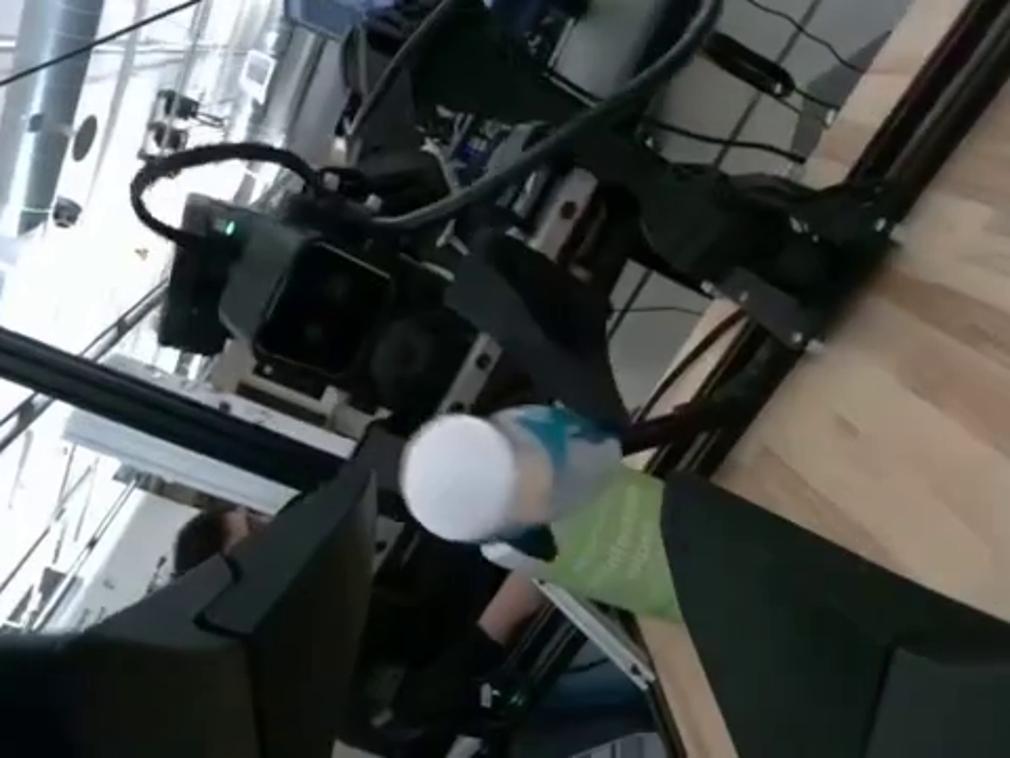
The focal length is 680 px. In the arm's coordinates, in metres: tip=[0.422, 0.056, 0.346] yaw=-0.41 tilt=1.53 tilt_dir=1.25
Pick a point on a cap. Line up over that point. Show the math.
Cap: pixel (459, 474)
Spot straight below the gripper: right of the picture
Offset right in the picture ≈ -0.008 m
Offset up in the picture ≈ 0.013 m
Picture right, in the arm's axes = (cos(yaw), sin(yaw)) = (cos(-0.41), sin(-0.41)) = (0.917, -0.399)
Picture up, in the arm's axes = (-sin(yaw), cos(yaw)) = (0.399, 0.917)
Move = offset right × picture right + offset up × picture up = -0.008 × (0.917, -0.399) + 0.013 × (0.399, 0.917) = (-0.002, 0.015) m
Goal = tip + move = (0.422, 0.056) + (-0.002, 0.015) = (0.420, 0.071) m
Length of the move = √((-0.002)² + 0.015²) = 0.015 m
Lined up to begin with (within 0.02 m)? 0.015 < 0.02, so yes
